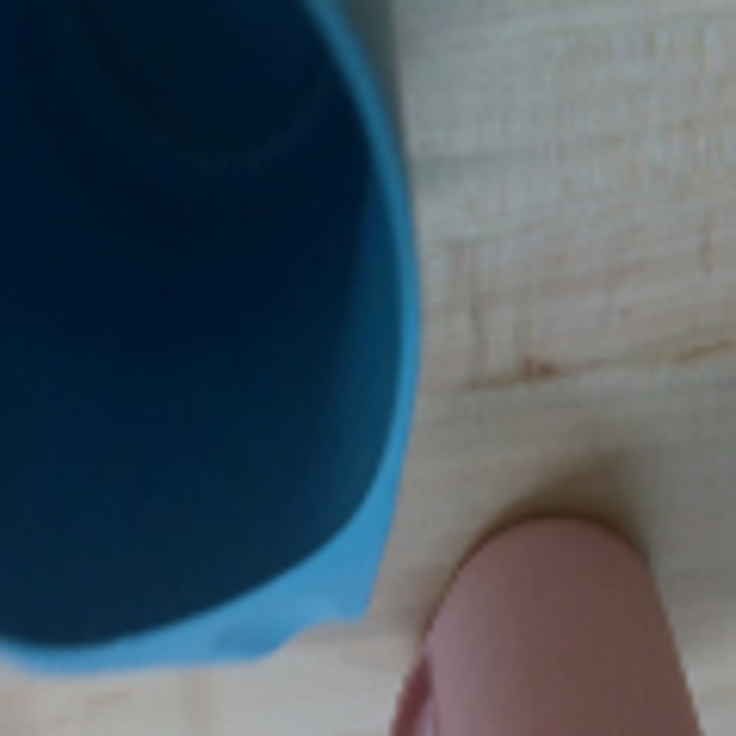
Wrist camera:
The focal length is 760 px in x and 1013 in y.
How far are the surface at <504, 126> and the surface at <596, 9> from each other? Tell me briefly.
Just about 2.5cm.
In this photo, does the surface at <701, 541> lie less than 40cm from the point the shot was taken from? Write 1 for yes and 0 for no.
1
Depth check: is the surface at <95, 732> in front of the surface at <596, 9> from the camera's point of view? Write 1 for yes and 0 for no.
0
